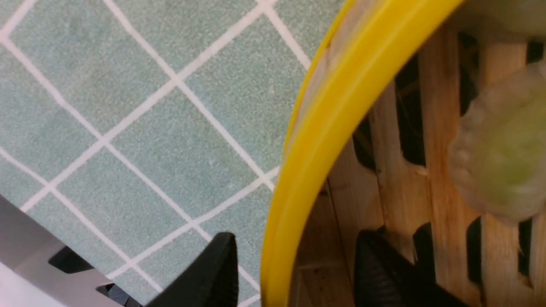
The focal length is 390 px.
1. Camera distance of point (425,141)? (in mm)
106 millimetres.
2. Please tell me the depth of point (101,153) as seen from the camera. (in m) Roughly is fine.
0.15 metres.
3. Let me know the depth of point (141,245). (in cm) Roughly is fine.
17 centimetres.
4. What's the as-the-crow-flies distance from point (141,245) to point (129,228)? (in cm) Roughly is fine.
1 centimetre.
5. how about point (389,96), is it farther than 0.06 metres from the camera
Yes.
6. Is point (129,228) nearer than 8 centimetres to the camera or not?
No.
